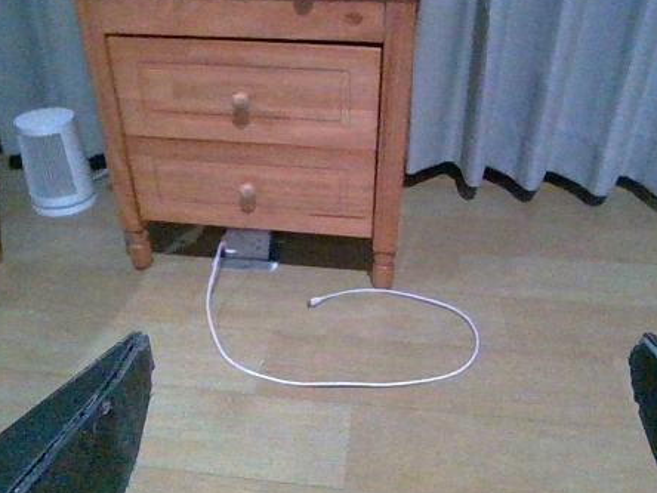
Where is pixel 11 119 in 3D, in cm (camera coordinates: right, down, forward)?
(-61.8, -24.8, 114.2)

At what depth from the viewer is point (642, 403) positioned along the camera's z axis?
98mm

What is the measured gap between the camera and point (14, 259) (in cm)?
107.7

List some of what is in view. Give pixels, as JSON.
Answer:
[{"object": "white cable", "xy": [339, 384]}]

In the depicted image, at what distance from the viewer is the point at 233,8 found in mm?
733

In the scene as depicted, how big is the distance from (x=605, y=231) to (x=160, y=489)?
0.929m

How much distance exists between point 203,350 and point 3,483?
83.7 centimetres

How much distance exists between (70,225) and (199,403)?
22.13 inches

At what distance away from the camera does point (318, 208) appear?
35.33 inches

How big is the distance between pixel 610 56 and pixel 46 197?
3.470 feet

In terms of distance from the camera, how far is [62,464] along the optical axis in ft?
0.250

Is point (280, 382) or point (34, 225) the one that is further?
point (34, 225)

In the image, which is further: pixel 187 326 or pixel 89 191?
pixel 89 191

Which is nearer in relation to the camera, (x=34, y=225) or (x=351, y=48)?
(x=351, y=48)

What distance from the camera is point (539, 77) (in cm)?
97.7

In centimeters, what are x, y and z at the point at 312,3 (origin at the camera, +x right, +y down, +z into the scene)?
(-1.9, -30.2, 72.1)

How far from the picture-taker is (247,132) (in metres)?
0.843

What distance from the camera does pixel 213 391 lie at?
816 millimetres
